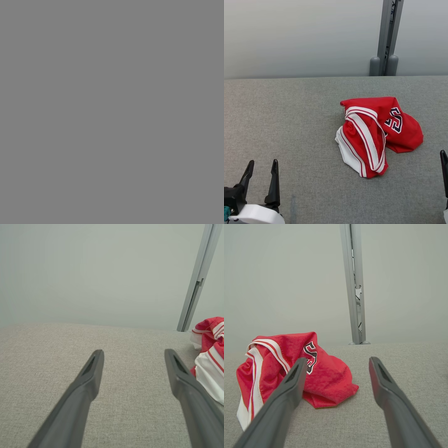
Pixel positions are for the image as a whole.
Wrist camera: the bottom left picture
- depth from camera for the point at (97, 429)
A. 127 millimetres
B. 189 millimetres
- B
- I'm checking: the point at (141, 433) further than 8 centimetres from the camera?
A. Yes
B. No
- A
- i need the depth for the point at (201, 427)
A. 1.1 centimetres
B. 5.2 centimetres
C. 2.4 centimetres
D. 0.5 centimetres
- B
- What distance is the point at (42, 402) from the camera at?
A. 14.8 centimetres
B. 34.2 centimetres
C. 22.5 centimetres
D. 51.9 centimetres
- C
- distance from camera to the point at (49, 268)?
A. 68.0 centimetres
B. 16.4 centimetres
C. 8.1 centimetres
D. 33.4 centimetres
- A
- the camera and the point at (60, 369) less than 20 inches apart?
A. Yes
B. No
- A
